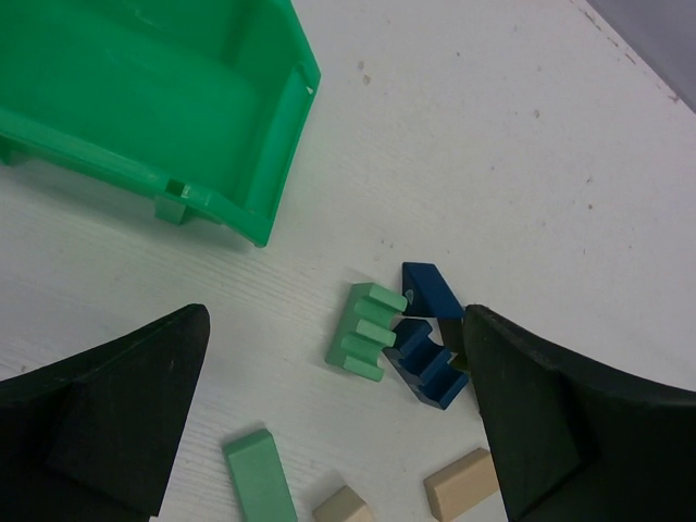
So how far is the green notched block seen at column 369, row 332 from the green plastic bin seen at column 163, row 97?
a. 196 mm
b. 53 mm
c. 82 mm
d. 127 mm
a
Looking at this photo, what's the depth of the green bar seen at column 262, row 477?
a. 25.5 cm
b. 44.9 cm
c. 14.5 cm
a
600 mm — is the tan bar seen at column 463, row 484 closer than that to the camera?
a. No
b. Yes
b
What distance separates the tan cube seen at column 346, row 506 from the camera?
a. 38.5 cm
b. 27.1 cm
b
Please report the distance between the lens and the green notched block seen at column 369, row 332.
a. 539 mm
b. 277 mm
b
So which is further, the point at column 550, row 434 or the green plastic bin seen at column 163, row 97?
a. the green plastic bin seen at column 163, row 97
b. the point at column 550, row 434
a
